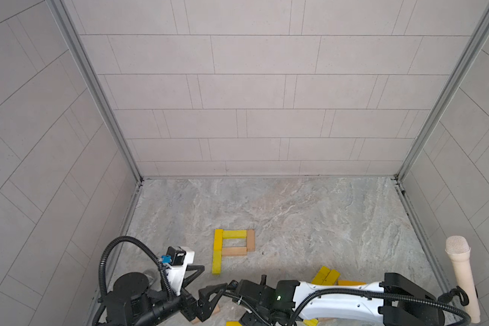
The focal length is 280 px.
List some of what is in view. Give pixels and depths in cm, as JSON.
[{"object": "natural wood block", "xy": [251, 232], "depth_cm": 103.0}, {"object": "yellow block", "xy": [226, 233], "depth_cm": 104.1}, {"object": "yellow block", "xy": [217, 233], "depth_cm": 102.5}, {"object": "natural wood block upright", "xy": [229, 250], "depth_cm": 98.6}]
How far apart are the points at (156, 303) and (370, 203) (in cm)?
91.4
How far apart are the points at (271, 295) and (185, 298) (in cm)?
20.1
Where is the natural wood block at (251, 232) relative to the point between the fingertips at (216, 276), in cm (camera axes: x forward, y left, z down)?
39.5, -7.1, -5.5
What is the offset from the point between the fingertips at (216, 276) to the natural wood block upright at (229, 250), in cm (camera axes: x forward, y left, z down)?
35.2, 0.6, 0.5
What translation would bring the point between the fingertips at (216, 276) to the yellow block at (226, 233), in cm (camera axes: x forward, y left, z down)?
40.6, 2.4, -4.8
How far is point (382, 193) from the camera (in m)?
1.174
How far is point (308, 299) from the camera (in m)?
0.542
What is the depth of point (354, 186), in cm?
119.9
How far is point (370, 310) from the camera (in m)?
0.461
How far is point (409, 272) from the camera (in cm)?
94.4
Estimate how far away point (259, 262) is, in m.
0.966
